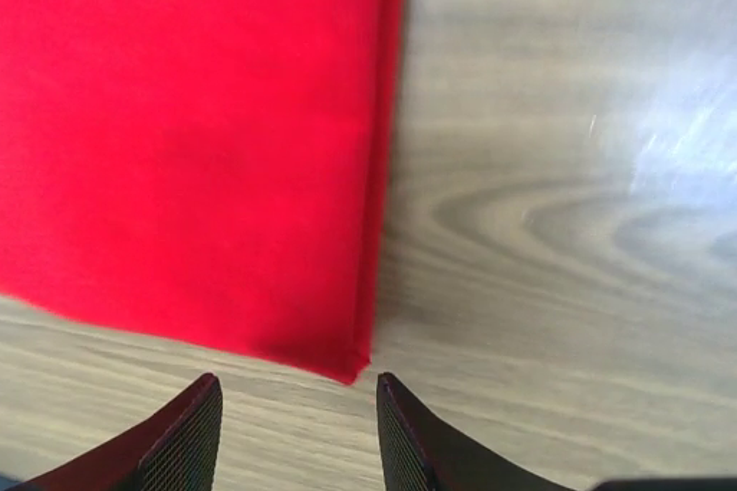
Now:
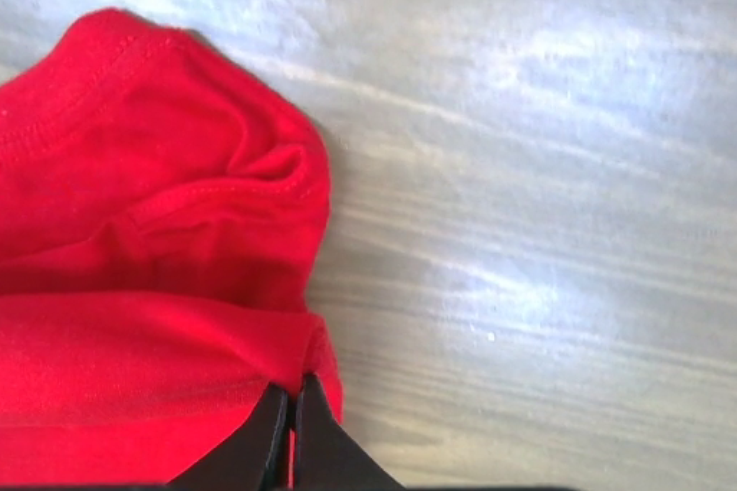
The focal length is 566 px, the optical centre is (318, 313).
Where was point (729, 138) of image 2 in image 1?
out of view
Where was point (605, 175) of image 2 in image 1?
out of view
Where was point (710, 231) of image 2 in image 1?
out of view
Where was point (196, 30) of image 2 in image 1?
out of view
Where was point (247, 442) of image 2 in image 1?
on the gripper
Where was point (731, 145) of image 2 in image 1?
out of view
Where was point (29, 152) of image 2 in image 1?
out of view
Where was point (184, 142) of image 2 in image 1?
out of view
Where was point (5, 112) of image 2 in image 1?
out of view
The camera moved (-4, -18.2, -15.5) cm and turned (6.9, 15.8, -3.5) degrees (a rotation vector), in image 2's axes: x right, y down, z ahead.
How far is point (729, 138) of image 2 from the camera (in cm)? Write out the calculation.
In image 1: out of view, so can't triangulate
Depth ≈ 17.5 cm
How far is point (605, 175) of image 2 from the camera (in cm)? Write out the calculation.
In image 1: out of view, so can't triangulate
Depth ≈ 18.4 cm
